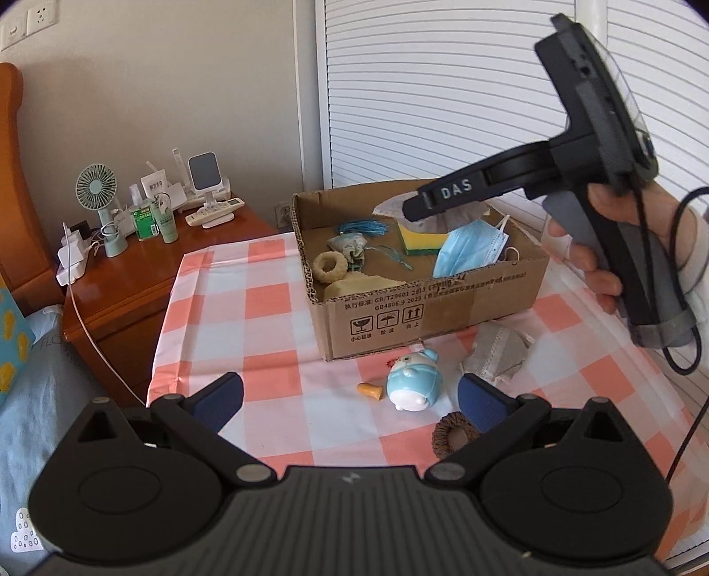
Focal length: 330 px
Along the viewing axis, the yellow-and-green sponge located at column 421, row 241 lies beyond the light blue plush toy located at column 414, row 376 by 154 mm.
Checking the spot at pixel column 441, row 21 against the light blue face mask located at column 469, row 247, the farther from the camera turns out to be the spot at pixel column 441, row 21.
From the lens, the wooden nightstand located at column 146, row 274 is about 527 mm away.
From the viewpoint of this photo, the open brown cardboard box located at column 425, row 306 is 289 mm away.
